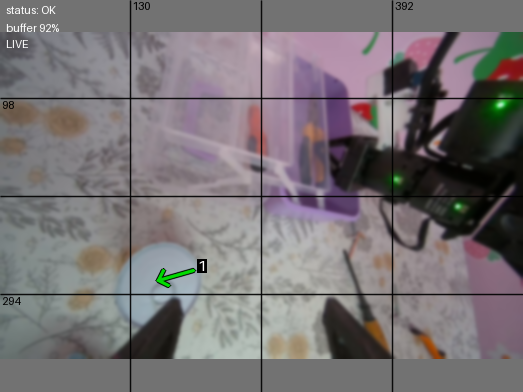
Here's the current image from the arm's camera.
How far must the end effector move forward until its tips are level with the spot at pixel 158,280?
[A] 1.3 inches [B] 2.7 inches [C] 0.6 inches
B
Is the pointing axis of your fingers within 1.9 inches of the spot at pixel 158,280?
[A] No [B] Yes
A
